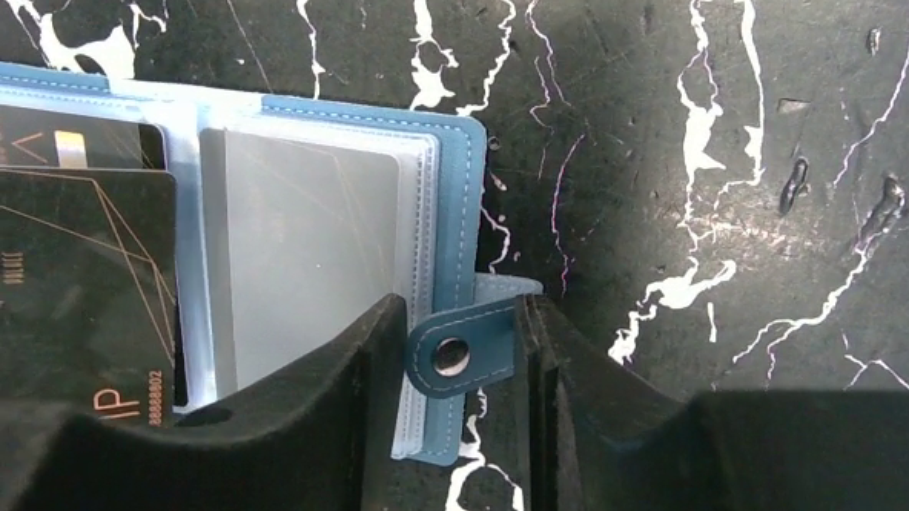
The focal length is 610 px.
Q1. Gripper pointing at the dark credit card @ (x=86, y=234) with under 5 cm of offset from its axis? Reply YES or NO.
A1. NO

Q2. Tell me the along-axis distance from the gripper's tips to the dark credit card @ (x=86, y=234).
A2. 0.4 in

